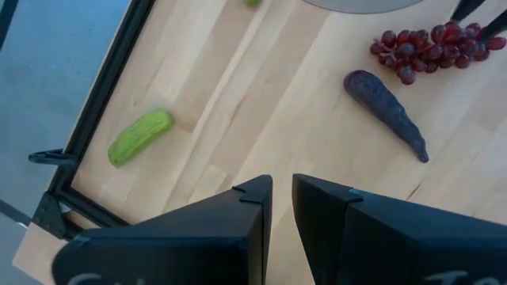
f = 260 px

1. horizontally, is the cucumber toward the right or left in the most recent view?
left
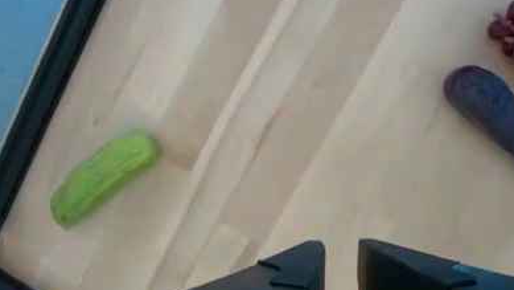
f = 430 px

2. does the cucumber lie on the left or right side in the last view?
left
